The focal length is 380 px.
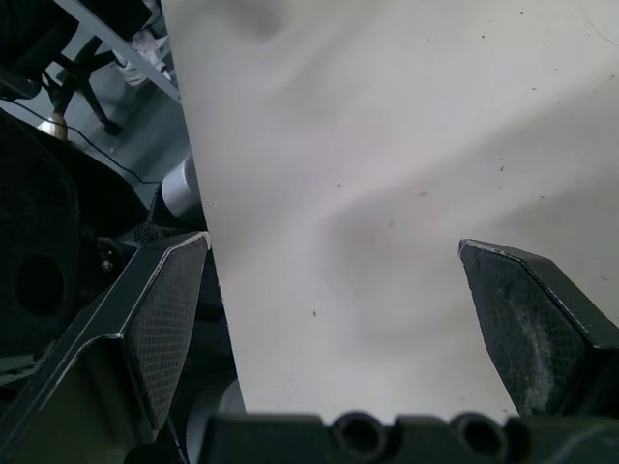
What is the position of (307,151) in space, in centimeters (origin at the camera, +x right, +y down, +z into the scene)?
(-0.1, -3.5, 16.3)

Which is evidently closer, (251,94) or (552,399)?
(552,399)

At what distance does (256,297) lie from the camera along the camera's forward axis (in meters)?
0.154

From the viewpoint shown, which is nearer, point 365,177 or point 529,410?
point 529,410

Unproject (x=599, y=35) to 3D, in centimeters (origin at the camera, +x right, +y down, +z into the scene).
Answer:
(9.2, -6.2, 11.7)

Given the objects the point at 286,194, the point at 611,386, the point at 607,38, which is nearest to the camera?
the point at 611,386

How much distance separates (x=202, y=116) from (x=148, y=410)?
169mm

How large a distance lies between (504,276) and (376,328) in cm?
5.2

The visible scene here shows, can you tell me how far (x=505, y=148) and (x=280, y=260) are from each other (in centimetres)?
9.1

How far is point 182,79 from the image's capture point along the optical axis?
0.731 ft

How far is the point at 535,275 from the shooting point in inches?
2.88

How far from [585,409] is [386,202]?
8.7cm

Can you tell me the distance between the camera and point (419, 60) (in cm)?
14.7

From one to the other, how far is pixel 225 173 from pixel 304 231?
0.187 feet

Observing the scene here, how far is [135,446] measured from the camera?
65 millimetres

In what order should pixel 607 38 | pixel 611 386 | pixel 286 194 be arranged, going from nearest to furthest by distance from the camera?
pixel 611 386 → pixel 607 38 → pixel 286 194

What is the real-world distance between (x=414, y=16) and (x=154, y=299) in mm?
151

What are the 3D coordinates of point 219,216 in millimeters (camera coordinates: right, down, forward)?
(-42, -7, 178)

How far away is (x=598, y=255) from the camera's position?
0.098 metres

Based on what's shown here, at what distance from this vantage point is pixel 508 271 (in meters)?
0.082

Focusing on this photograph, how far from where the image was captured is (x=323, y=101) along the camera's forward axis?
16.5cm

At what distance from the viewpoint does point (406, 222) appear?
131 millimetres

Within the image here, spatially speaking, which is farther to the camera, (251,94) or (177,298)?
(251,94)
